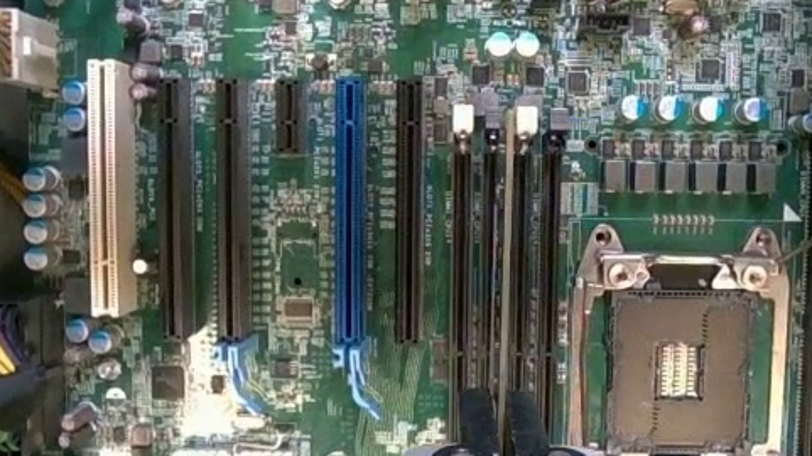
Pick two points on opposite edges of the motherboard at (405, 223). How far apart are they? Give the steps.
Physical span ≈ 27.5 cm
Endpoints: (27, 257), (811, 187)
Span in the image = √((811 - 27)² + (257 - 187)²) = 787 px
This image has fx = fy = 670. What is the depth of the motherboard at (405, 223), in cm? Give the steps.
Depth = focal length · physical span / span in the image = 670 · 27.5 / 787 = 23.4 cm
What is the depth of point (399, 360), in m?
0.239
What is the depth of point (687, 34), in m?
0.224
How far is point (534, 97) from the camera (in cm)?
22.9
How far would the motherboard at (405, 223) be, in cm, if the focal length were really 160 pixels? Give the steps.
Depth = focal length · physical span / span in the image = 160 · 27.5 / 787 = 5.6 cm
